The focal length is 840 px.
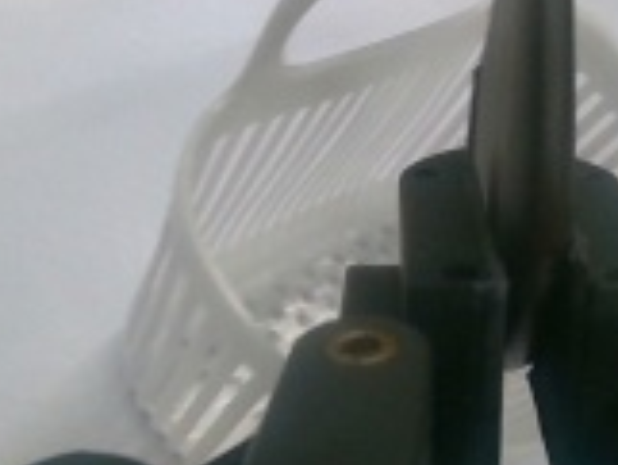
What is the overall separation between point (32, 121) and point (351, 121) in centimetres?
10.0

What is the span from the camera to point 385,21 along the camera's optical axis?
33.2cm

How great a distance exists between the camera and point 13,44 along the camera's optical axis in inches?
10.55

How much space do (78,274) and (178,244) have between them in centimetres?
9.0

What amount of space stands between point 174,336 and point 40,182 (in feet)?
0.302

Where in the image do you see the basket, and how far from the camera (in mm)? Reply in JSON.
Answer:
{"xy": [266, 228], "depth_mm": 251}

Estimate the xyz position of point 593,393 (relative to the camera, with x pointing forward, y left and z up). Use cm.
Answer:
(8.2, -3.0, -1.7)

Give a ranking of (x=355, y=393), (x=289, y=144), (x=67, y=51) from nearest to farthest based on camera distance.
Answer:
1. (x=355, y=393)
2. (x=289, y=144)
3. (x=67, y=51)

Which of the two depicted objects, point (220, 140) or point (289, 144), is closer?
point (220, 140)

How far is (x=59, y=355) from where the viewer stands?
0.224 m

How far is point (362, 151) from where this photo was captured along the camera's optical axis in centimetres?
23.8

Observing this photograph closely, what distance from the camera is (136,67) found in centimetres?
27.9

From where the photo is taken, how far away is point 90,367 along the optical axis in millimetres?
224

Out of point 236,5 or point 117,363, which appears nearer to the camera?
point 117,363

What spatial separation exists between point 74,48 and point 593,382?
22.8cm

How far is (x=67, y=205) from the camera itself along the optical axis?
0.808ft

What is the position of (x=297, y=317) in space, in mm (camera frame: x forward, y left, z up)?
(251, 3, -25)

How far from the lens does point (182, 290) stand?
0.163 m
